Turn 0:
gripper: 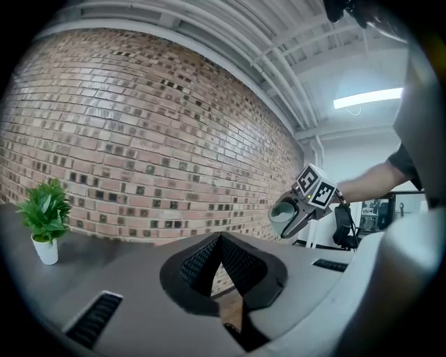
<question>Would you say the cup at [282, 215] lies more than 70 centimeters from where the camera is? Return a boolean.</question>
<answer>false</answer>
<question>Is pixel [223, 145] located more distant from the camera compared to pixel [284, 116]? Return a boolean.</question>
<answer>false</answer>
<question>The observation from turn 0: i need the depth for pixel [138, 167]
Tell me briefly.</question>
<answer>Depth: 47 centimeters.</answer>
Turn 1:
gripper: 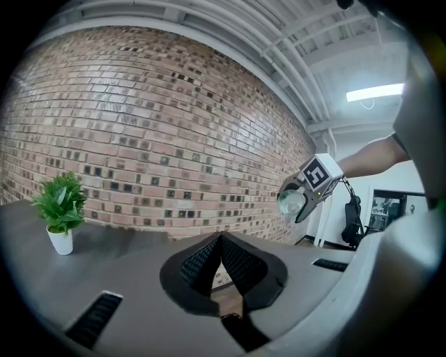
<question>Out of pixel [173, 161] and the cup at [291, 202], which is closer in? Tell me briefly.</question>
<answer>That would be the cup at [291, 202].</answer>
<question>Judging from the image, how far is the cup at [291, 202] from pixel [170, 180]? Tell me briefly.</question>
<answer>The distance is about 57 centimeters.</answer>
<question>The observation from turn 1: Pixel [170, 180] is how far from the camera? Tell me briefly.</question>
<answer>56 centimeters, roughly.</answer>
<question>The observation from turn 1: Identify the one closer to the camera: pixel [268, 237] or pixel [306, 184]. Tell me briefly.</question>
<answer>Pixel [306, 184], I think.</answer>
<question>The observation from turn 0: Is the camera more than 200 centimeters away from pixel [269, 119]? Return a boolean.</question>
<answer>false</answer>
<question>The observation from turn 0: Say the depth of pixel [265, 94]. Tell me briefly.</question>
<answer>Pixel [265, 94] sits about 123 centimeters away.</answer>
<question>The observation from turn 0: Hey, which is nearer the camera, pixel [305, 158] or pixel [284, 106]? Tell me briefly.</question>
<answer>Pixel [284, 106] is the nearer one.</answer>
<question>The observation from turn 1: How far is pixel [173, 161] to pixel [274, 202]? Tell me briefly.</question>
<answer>About 109 centimeters, straight-line.</answer>
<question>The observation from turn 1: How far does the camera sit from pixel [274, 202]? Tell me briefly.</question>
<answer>Around 110 centimeters.</answer>
